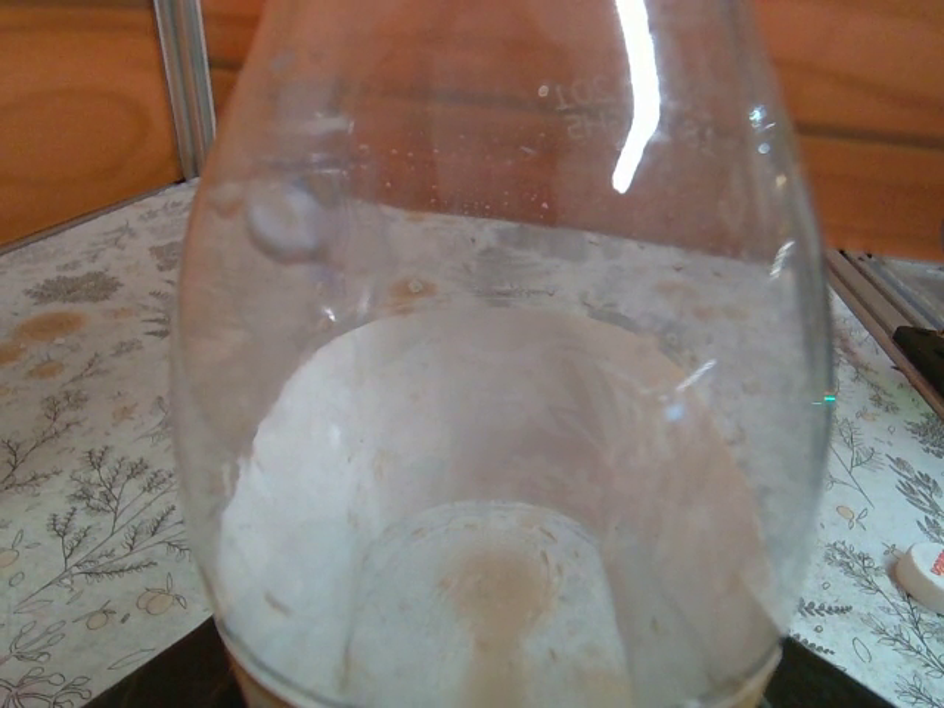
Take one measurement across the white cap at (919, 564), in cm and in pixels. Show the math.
True size ≈ 2.6 cm
Opposite edges: (919, 543), (919, 602)
Size in pixels = 602 - 543 = 59 px
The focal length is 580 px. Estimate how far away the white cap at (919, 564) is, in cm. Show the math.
Distance = focal length · true size / size in pixels = 580 · 2.6 / 59 = 25.6 cm
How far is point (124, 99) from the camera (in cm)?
61.9
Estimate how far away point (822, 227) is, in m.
0.64
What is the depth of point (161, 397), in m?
0.32
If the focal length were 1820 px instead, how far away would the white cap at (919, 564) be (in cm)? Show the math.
Distance = focal length · true size / size in pixels = 1820 · 2.6 / 59 = 80.2 cm
